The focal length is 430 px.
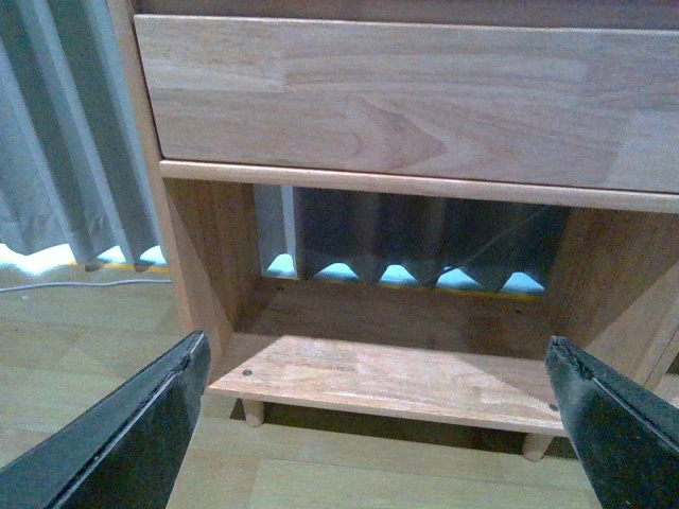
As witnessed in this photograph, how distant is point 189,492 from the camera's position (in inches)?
25.30

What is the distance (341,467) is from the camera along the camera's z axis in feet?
2.198

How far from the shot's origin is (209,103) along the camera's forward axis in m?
0.393

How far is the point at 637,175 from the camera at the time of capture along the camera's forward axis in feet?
1.247

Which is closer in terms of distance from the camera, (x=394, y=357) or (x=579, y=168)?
(x=579, y=168)

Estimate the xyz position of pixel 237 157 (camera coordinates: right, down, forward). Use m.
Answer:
(-0.102, -0.103, 0.422)

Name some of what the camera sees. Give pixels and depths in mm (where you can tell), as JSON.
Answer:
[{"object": "grey curtain", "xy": [64, 139], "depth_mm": 930}, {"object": "white cable", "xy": [64, 283]}, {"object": "wood floor", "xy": [97, 362]}]

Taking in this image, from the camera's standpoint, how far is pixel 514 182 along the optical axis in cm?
40.2

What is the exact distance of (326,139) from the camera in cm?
39.8

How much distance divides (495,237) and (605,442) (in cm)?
78.6

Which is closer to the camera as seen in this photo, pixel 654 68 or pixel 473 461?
pixel 654 68

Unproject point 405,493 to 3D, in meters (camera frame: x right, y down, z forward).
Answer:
(0.101, 0.352, 0.635)

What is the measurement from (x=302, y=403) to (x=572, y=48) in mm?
535

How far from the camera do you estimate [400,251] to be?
2.933ft

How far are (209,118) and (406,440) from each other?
588 mm

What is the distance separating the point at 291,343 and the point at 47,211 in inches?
30.71

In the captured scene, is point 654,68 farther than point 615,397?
Yes

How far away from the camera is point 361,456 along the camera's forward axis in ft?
2.250
